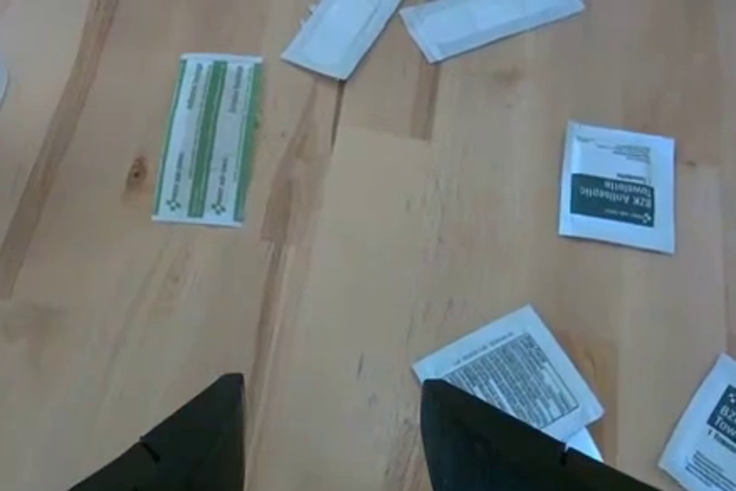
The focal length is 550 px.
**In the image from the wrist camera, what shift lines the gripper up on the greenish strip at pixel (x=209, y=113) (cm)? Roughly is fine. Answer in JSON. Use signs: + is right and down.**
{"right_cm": -5, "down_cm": -5}

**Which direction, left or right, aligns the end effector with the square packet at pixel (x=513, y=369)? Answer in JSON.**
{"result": "right"}

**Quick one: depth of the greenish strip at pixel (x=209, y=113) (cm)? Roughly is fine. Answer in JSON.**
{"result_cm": 25}

